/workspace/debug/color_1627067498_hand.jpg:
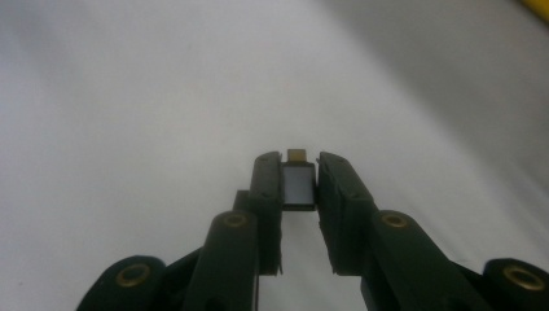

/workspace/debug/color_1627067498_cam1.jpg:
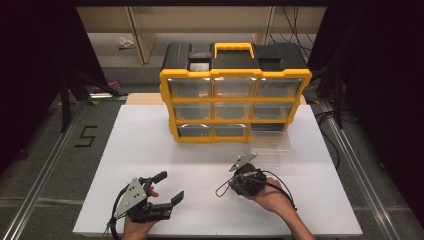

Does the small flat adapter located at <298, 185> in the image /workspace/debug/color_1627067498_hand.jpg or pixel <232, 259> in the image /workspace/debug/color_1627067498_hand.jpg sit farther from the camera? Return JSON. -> {"result": "small flat adapter located at <298, 185> in the image /workspace/debug/color_1627067498_hand.jpg"}
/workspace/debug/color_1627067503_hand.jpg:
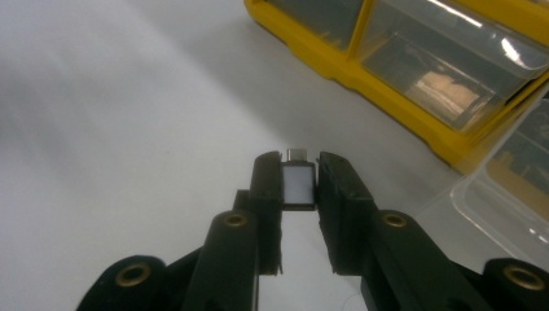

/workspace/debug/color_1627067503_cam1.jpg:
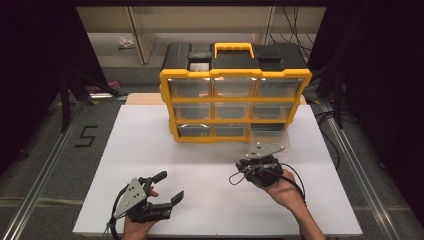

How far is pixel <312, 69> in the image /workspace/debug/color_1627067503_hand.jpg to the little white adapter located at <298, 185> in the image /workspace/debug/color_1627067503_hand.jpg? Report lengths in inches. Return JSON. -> {"result_in": 8.5}
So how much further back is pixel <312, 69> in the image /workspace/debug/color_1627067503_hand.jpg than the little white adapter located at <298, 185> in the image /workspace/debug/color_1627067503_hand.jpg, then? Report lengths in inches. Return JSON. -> {"result_in": 7.5}
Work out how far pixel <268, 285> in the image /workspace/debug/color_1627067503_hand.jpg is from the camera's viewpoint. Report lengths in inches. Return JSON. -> {"result_in": 7.1}
